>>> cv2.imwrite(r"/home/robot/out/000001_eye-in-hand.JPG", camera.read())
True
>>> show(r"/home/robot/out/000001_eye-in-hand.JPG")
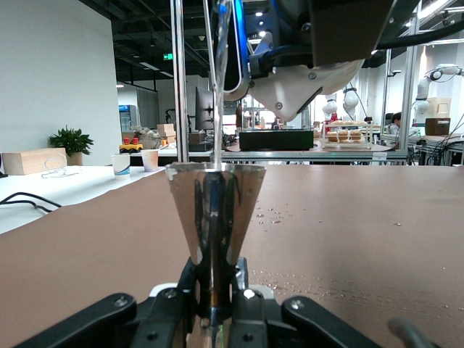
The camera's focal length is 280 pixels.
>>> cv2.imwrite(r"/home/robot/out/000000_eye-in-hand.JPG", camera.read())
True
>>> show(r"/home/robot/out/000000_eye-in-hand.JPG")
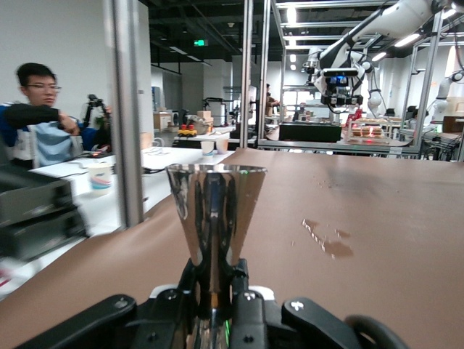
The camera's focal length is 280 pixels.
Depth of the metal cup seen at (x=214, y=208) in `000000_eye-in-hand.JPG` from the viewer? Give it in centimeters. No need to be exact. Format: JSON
{"value_cm": 11}
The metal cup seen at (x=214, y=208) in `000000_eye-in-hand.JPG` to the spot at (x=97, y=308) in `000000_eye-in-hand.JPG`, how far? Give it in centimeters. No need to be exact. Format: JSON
{"value_cm": 6}
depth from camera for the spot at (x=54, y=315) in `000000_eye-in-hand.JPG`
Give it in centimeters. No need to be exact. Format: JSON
{"value_cm": 34}
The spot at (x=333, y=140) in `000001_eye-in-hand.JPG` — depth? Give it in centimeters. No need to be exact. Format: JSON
{"value_cm": 207}
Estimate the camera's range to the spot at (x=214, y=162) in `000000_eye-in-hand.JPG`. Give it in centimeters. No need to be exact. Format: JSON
{"value_cm": 131}
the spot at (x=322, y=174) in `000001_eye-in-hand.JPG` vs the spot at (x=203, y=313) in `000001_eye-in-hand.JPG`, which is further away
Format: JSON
{"value": "spot at (x=322, y=174) in `000001_eye-in-hand.JPG`"}
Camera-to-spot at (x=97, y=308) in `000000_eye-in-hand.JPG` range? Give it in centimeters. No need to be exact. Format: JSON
{"value_cm": 11}
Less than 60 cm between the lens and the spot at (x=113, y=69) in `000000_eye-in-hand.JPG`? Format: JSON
{"value": true}
